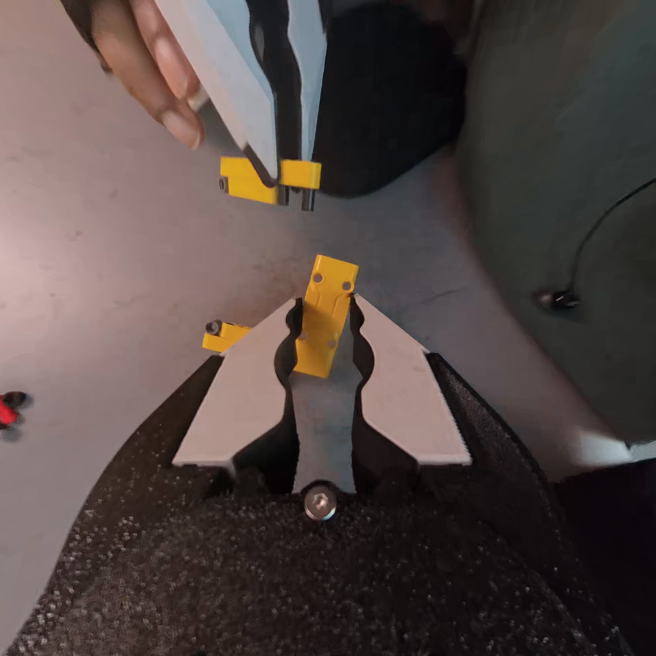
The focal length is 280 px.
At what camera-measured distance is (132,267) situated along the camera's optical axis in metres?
0.162

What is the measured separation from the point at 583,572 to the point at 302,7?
1.056 ft

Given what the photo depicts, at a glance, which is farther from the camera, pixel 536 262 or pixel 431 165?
pixel 431 165

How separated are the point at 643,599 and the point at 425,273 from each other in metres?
0.239

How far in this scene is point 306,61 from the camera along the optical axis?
0.107m

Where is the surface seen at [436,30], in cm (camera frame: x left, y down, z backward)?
(-9.1, -24.7, -22.9)

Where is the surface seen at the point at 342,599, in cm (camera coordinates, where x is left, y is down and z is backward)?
(-0.2, 4.0, -4.1)

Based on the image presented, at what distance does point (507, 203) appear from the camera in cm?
18.7

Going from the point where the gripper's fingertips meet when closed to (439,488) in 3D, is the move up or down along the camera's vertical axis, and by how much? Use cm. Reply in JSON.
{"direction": "down", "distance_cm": 4.8}

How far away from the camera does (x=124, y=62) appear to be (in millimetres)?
106

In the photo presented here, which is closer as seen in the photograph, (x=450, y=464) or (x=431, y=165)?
(x=450, y=464)

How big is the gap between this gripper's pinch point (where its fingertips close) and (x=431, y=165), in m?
0.164

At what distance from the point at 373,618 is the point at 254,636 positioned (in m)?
0.017

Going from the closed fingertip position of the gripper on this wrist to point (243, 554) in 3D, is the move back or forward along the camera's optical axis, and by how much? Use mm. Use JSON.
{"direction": "back", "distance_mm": 107}

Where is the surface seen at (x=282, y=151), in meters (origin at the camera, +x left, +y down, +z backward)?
(0.019, -0.072, -0.113)

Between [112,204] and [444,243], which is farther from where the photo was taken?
[444,243]

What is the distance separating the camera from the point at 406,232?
20.9 cm

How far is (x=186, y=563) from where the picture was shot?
0.145 ft

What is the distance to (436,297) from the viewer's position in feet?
0.668

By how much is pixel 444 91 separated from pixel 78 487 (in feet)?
1.153

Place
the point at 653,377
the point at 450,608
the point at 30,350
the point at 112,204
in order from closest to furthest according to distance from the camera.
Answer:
the point at 450,608, the point at 30,350, the point at 112,204, the point at 653,377

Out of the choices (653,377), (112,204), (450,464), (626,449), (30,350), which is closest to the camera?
(450,464)

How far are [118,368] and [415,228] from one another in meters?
0.216

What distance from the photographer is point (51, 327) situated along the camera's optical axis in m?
0.146

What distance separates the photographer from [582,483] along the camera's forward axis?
18.8 centimetres

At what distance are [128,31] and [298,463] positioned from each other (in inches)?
8.05

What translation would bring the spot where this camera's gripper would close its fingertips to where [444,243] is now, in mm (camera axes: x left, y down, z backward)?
(-91, -52, -62)
